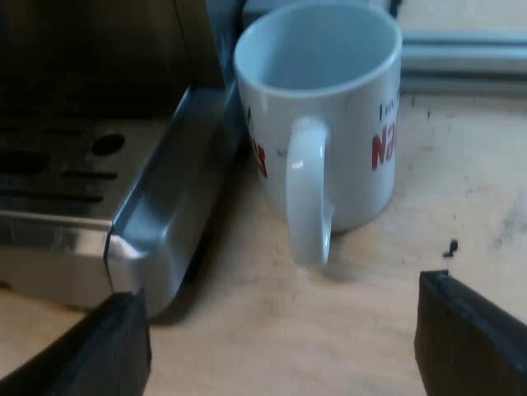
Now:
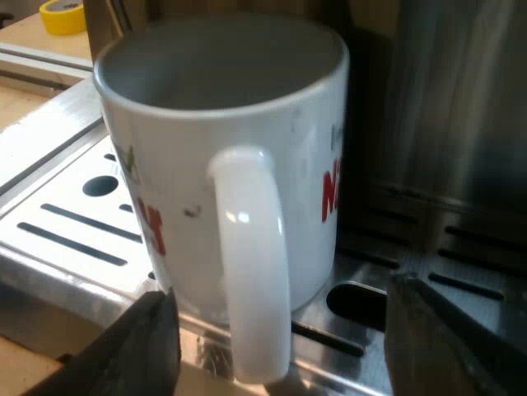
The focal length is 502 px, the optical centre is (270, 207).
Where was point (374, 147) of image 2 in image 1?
[18, 43]
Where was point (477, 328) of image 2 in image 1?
on the gripper
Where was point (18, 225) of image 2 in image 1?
out of view
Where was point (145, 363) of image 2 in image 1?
on the gripper
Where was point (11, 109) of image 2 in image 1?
out of view
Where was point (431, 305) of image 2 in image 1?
on the gripper
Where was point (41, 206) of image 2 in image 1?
out of view
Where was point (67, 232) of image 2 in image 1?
out of view
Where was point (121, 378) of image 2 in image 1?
on the gripper
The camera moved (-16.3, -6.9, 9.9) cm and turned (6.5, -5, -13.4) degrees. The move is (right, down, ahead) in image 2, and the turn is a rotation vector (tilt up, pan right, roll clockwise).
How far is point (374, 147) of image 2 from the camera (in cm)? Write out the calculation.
Same point in image 1: (18, 43)
Lens distortion: small
Without the rotation = (18, 43) rotated by (-6.5, 5, 13.4) degrees = (113, 63)
Parallax in x = 113 - 374 = -261 px
Pixels from centre = 113 - 270 = -157 px
Depth = (focal length * move right - pixels from centre * move ahead) / parallax = (502 * (-16.3) - (-157) * 9.9) / (-261) = (-8182.6 - (-1554.3)) / (-261) = -6628.3 / (-261) = 25.4 cm
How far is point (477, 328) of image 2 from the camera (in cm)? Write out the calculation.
Same point in image 1: it moves with the camera, so can't triangulate
Estimated depth: about 9.5 cm
